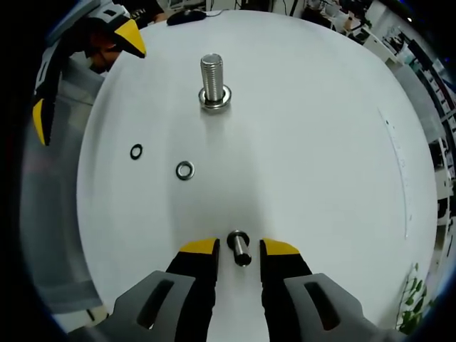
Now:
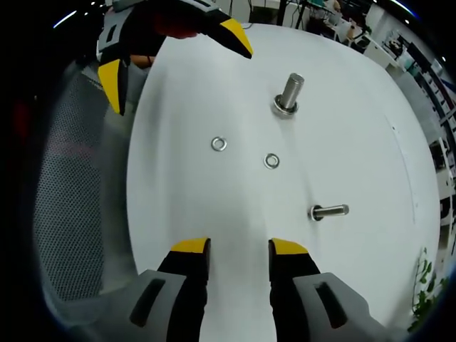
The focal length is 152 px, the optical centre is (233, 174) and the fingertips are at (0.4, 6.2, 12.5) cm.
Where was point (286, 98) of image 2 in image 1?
[208, 89]
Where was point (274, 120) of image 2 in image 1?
[201, 118]
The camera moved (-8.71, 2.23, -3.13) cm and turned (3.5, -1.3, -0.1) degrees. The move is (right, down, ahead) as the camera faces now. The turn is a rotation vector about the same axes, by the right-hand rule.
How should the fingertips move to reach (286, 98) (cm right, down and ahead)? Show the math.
Match in image 1: (208, 89)
Lens distortion: too large to triangulate
Estimated depth ~ 16.6 cm
Right of the camera ~ 6.7 cm
Down from the camera ~ -9.6 cm
Offset = (right, down, depth) - fingertips = (6.7, -9.6, 16.6) - (0.4, 6.2, 12.5) = (6.3, -15.8, 4.1) cm
Between the fingers? no
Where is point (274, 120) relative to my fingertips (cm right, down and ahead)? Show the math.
Match in image 1: (201, 118)
Lens distortion: small
Corrected for the turn = (201, 118) rotated by (-3.5, 1.3, 0.1) degrees = (205, 128)
Parallax in x = 205 - 274 = -69 px
Pixels from centre = 205 - 233 = -28 px
Depth = (focal length * move right - pixels from centre * move ahead) / parallax = (152 * (-8.71) - (-28) * (-3.13)) / (-69) = (-1323.92 - 87.64) / (-69) = -1411.56 / (-69) = 20.5 cm
Right of the camera ~ 6.0 cm
Down from the camera ~ -7.8 cm
Offset = (right, down, depth) - fingertips = (6.0, -7.8, 20.5) - (0.4, 6.2, 12.5) = (5.6, -14.0, 8.0) cm
Between the fingers? no
